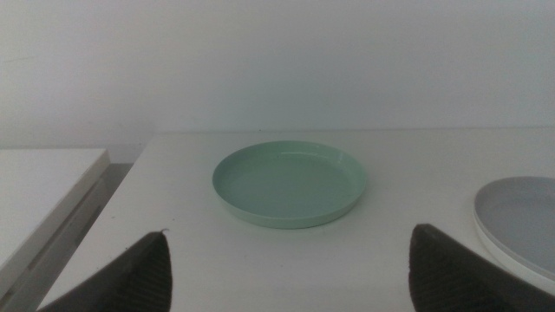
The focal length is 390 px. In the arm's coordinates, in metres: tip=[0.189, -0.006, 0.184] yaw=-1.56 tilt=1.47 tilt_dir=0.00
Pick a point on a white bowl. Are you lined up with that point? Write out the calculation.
White bowl: at (508, 254)
Spot straight below the gripper: below the image
Gap right in the image ≈ 0.196 m
Gap up in the image ≈ 0.166 m
Image right, in the arm's axes = (cos(yaw), sin(yaw)) = (cos(-1.56), sin(-1.56)) = (0.011, -1.000)
Image up, in the arm's axes = (-sin(yaw), cos(yaw)) = (1.000, 0.011)
Move = gap right · image right + gap up · image up = 0.196 · (0.011, -1.000) + 0.166 · (1.000, 0.011) = (0.168, -0.194) m
Goal = tip + move = (0.189, -0.006) + (0.168, -0.194) = (0.357, -0.200) m
Length of the move = √(0.168² + (-0.194)²) = 0.257 m
Lined up (within 0.02 m)? 0.257 ≥ 0.02, so no
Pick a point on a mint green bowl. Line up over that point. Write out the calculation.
Mint green bowl: at (289, 183)
Spot straight below the gripper: below the image
Gap right in the image ≈ 0.012 m
Gap up in the image ≈ 0.320 m
Image right, in the arm's axes = (cos(yaw), sin(yaw)) = (cos(-1.56), sin(-1.56)) = (0.011, -1.000)
Image up, in the arm's axes = (-sin(yaw), cos(yaw)) = (1.000, 0.011)
Move = gap right · image right + gap up · image up = 0.012 · (0.011, -1.000) + 0.320 · (1.000, 0.011) = (0.320, -0.008) m
Goal = tip + move = (0.189, -0.006) + (0.320, -0.008) = (0.509, -0.014) m
Length of the move = √(0.320² + (-0.008)²) = 0.320 m
Lined up before moving (within 0.02 m)? 0.320 ≥ 0.02, so no
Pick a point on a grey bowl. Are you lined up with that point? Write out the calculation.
Grey bowl: at (525, 208)
Spot straight below the gripper: below the image
Gap right in the image ≈ 0.266 m
Gap up in the image ≈ 0.254 m
Image right, in the arm's axes = (cos(yaw), sin(yaw)) = (cos(-1.56), sin(-1.56)) = (0.011, -1.000)
Image up, in the arm's axes = (-sin(yaw), cos(yaw)) = (1.000, 0.011)
Move = gap right · image right + gap up · image up = 0.266 · (0.011, -1.000) + 0.254 · (1.000, 0.011) = (0.257, -0.263) m
Goal = tip + move = (0.189, -0.006) + (0.257, -0.263) = (0.446, -0.269) m
Length of the move = √(0.257² + (-0.263)²) = 0.368 m
Lined up (within 0.02 m)? 0.368 ≥ 0.02, so no
